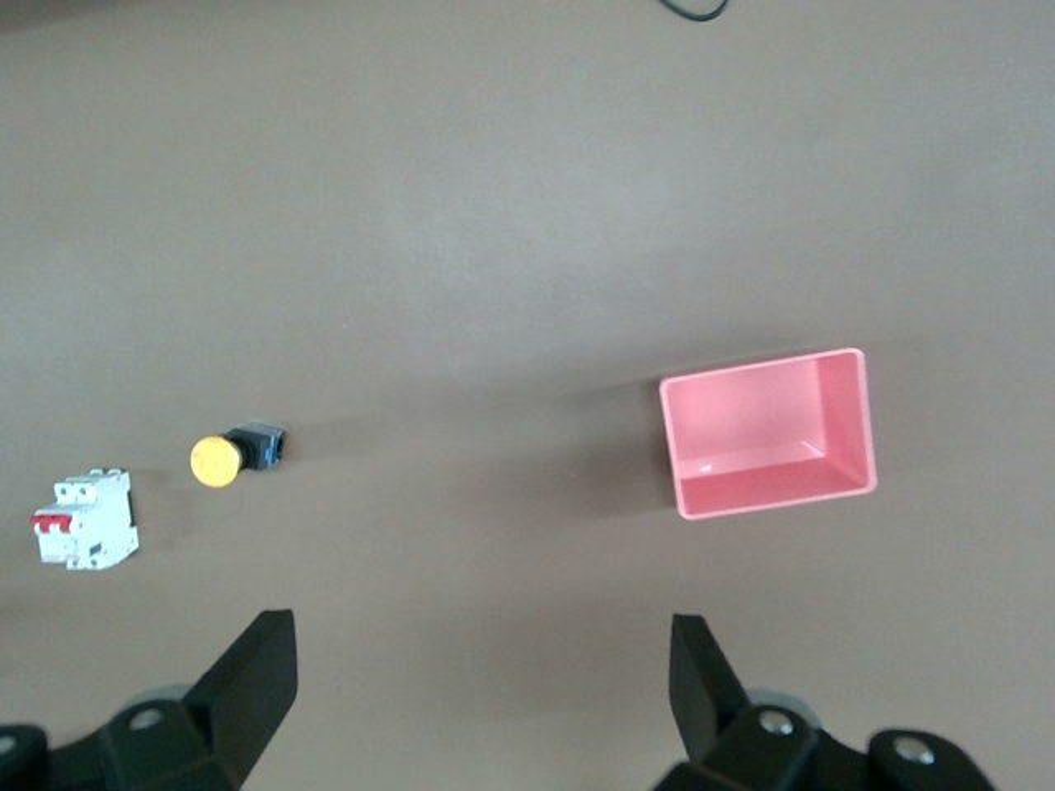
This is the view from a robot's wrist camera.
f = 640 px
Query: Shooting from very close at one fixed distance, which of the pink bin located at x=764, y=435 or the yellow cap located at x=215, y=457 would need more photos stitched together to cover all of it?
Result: The pink bin
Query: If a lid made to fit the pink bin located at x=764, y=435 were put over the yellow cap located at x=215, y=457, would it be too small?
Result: No
